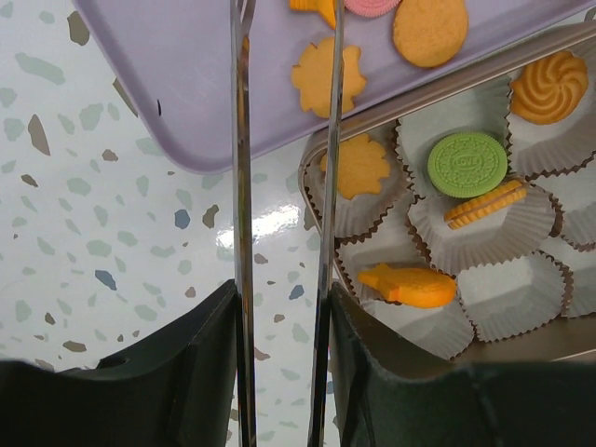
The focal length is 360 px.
**When pixel columns are numbered from the right, which object has the smaller column index, the swirl @ 548,86 or the flower-shaped cookie @ 327,76?**
the swirl

**If the swirl @ 548,86 is nudged a bit to the right in the camera view, does the horizontal gap between it and the flower-shaped cookie @ 327,76 shrink?**
no

